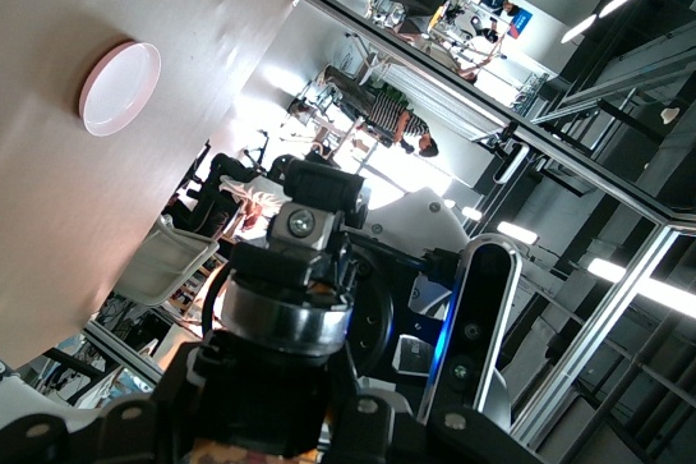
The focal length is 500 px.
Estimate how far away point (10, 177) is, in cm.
76.1
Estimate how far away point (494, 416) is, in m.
0.23
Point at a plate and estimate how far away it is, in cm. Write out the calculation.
Pixel: (119, 85)
Edge pixels: (89, 131), (148, 43)
Size in the image = √((148 - 89)² + (131 - 43)²) = 106 px
Real size ≈ 18.0 cm
Depth = focal length × real size / size in the image = 500 × 18.0 / 106 = 84.9 cm
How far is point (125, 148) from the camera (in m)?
1.05
